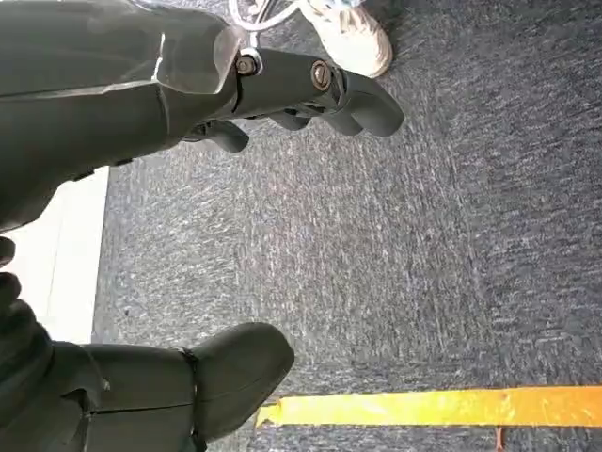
pixel (483,121) or pixel (599,240) farther away	Pixel (483,121)
pixel (262,144) or pixel (553,304) farther away	Pixel (262,144)
pixel (574,135) or pixel (347,207) farther away	Pixel (347,207)
d(pixel (553,304), pixel (599,240))	9.5 centimetres
pixel (553,181) z-depth	53.3 centimetres
pixel (553,181) / pixel (262,144) distance	55.5 centimetres
